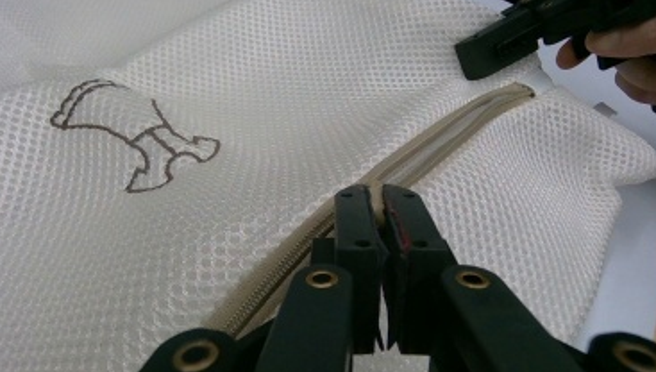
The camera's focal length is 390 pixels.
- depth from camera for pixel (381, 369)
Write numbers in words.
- five inches
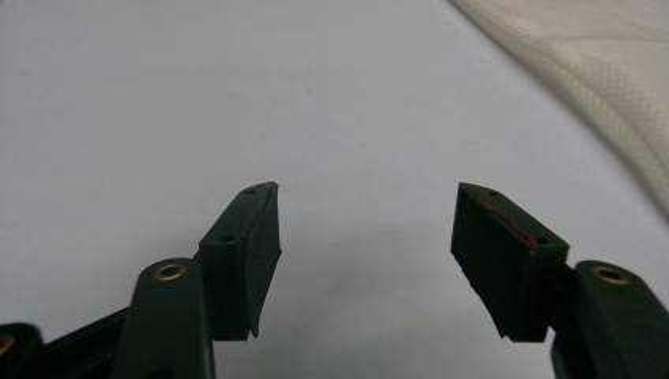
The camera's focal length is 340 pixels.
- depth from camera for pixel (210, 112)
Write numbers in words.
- seven inches
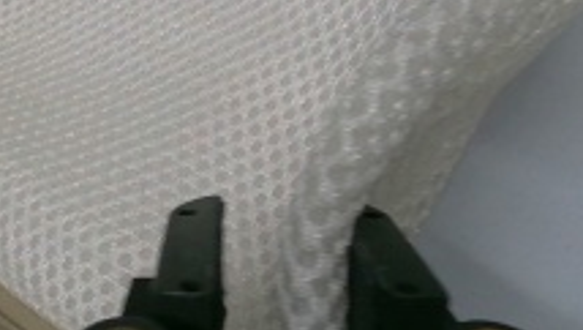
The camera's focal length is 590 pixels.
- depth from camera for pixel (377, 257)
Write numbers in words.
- three inches
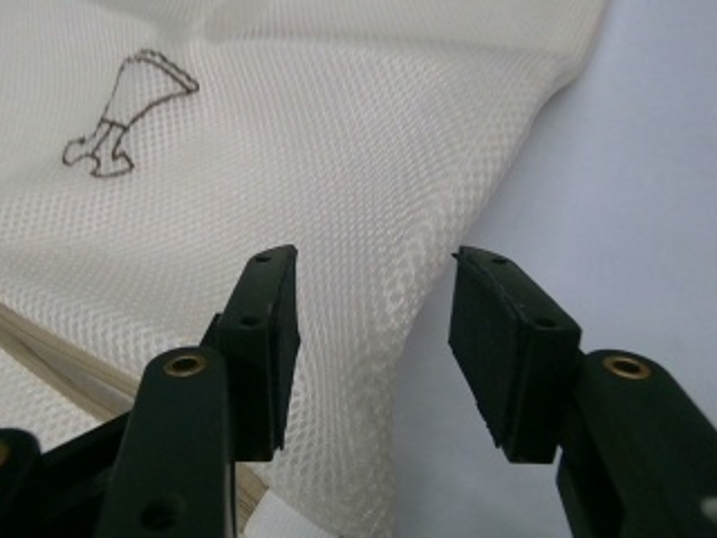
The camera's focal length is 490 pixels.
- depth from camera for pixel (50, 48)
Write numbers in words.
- eleven inches
